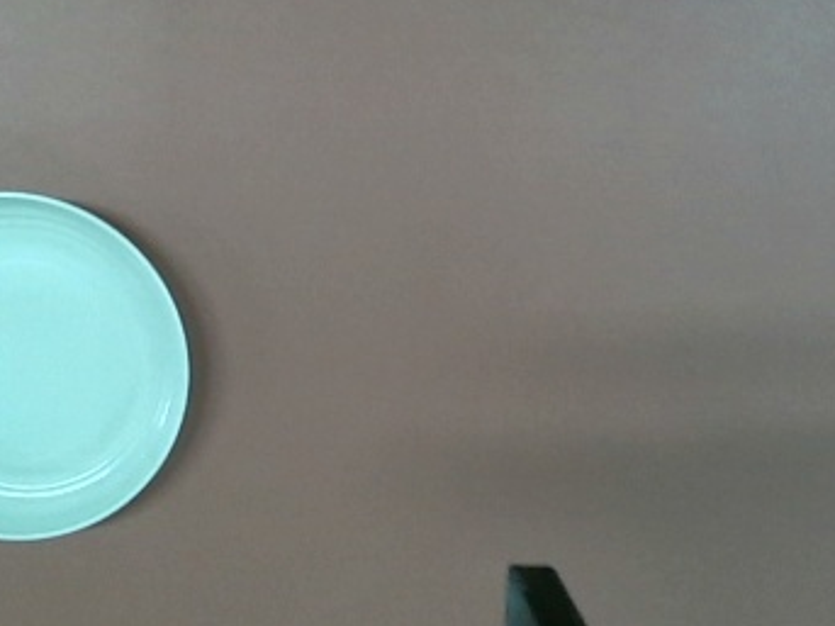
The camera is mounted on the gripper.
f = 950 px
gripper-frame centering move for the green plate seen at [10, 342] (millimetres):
left 153, then down 42
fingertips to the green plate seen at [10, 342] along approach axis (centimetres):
38.0
